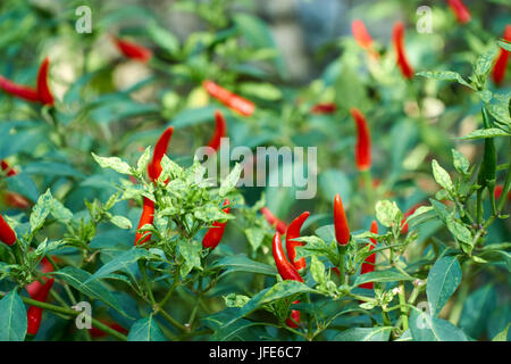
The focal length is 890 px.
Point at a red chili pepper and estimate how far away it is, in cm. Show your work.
Location: (286, 274)
Endpoints: (277, 231), (296, 327)
Apparent size = √((296 − 277)² + (327 − 231)²) = 98 px
Actual size ≈ 5.9 cm
Depth = focal length × actual size / apparent size = 890 × 5.9 / 98 = 53.6 cm
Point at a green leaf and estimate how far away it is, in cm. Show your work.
Location: (271, 297)
Endpoints: (225, 323), (306, 284)
Apparent size = √((306 − 225)² + (323 − 284)²) = 90 px
Actual size ≈ 5.1 cm
Depth = focal length × actual size / apparent size = 890 × 5.1 / 90 = 50.4 cm
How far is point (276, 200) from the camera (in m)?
0.758
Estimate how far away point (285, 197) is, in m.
0.762
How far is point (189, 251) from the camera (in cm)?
51.6
